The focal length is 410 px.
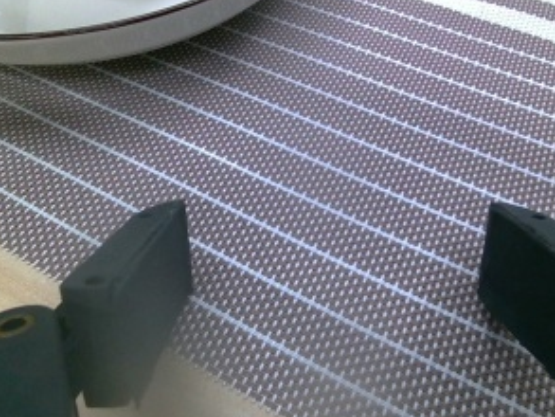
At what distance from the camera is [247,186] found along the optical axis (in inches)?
4.71

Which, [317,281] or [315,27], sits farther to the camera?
[315,27]

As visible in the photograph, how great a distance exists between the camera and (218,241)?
11.2 centimetres

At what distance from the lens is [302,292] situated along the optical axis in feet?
0.34

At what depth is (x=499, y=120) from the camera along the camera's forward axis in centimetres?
12.7

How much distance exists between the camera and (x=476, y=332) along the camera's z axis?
9.7cm

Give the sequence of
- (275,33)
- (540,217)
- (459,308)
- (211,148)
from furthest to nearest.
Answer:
(275,33), (211,148), (459,308), (540,217)

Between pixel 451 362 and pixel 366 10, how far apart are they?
129 millimetres

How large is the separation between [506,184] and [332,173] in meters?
0.05

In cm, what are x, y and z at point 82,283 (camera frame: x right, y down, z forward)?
(-2.9, 1.1, 6.2)

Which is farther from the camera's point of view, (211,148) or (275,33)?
(275,33)

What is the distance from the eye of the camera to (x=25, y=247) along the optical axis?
113 mm

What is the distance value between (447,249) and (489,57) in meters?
0.08

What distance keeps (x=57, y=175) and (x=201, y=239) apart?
0.05 m

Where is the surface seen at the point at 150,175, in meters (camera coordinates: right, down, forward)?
(-0.037, -0.010, 0.123)

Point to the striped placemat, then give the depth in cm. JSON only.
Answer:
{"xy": [393, 118], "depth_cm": 12.9}

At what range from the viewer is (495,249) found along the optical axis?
0.266 ft

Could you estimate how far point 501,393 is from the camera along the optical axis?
0.297 ft
